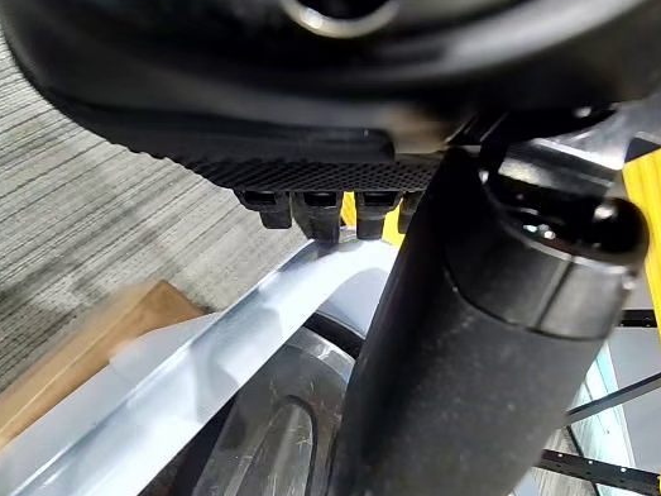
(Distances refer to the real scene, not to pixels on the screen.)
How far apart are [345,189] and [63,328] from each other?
0.558 meters

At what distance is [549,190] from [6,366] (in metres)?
0.612

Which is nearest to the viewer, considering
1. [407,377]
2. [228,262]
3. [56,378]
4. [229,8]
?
[229,8]

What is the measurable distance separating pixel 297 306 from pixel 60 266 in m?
0.464

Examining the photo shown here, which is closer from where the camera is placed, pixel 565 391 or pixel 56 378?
pixel 565 391

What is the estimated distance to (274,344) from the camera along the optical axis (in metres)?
0.183

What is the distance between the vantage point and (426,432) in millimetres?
65

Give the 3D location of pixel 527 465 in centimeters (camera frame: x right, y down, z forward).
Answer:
(3.7, 4.1, 6.8)

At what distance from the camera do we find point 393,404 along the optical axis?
66 millimetres

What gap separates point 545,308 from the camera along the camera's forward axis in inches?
2.12

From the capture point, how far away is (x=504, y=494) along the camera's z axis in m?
0.072

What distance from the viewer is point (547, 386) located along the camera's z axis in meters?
0.059

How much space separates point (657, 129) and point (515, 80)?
2.6cm

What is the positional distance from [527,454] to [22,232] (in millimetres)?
601

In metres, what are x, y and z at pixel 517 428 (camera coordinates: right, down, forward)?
(0.032, 0.031, 0.063)

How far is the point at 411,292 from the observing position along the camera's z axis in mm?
65

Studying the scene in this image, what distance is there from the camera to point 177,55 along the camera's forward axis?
46mm

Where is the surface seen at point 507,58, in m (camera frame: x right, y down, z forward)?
(0.020, -0.021, 0.043)

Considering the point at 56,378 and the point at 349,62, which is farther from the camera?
the point at 56,378

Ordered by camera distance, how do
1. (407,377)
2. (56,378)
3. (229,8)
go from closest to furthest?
(229,8)
(407,377)
(56,378)

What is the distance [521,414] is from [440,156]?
4.8 centimetres

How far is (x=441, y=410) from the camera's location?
0.063m

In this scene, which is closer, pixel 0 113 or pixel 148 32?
pixel 148 32
